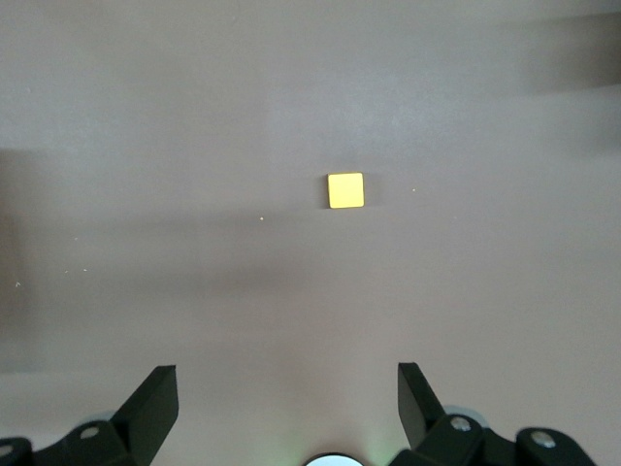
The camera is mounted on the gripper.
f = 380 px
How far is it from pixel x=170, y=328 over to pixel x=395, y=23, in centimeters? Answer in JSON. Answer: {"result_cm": 61.3}
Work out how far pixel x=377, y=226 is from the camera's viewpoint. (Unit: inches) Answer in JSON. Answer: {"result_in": 24.1}
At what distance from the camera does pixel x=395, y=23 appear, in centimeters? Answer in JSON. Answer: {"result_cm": 54.9}
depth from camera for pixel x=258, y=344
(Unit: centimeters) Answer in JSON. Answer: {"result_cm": 66.0}
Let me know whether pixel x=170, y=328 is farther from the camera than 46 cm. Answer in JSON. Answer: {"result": true}
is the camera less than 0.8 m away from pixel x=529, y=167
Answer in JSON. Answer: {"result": true}
